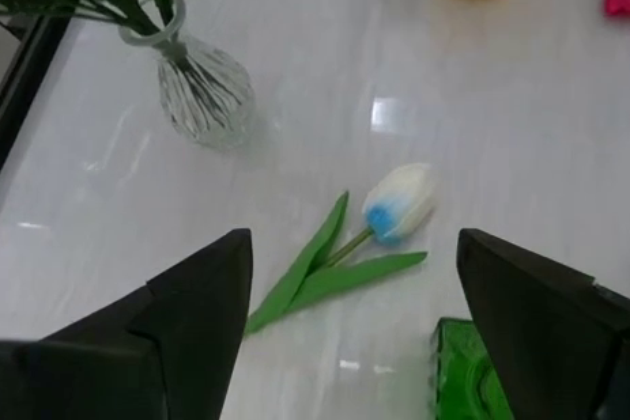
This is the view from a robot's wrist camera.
Query: If this image were split down the middle into two tiles, which tile would lack the vase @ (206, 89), left or right? Format: JSON
Result: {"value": "right"}
Query: Suppose the image were accidentally flipped left-to-right. On which side of centre would the vase then be, right or left? Format: JSON
Result: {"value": "right"}
